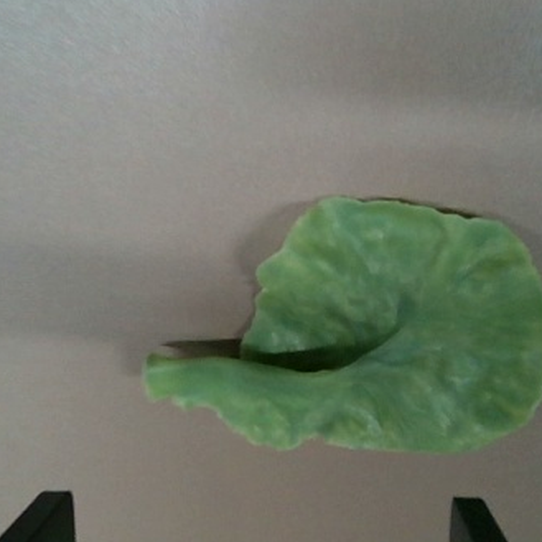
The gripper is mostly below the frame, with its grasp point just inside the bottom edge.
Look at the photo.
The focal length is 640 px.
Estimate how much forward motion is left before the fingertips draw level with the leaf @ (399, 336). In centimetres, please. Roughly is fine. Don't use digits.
eight centimetres
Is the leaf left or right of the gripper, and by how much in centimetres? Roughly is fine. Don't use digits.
five centimetres right
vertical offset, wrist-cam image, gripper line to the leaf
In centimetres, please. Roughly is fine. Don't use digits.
four centimetres up
